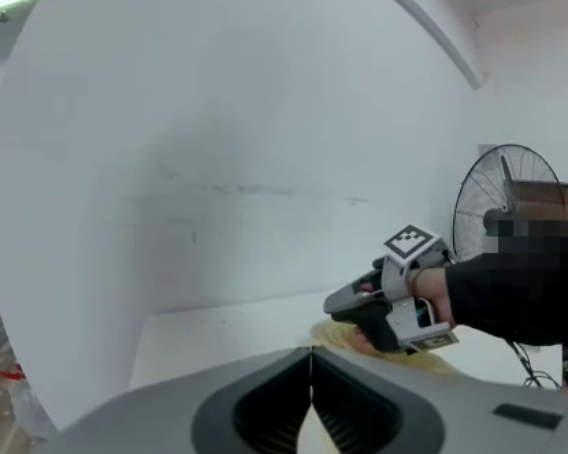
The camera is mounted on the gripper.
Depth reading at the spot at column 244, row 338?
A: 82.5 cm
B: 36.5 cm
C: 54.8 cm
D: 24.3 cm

B

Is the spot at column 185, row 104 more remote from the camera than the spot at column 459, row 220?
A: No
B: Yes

A

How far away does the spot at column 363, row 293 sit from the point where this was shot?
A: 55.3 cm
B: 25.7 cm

B

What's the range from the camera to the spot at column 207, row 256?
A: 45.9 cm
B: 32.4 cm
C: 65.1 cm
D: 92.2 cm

A

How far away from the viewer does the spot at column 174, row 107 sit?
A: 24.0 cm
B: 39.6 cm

B

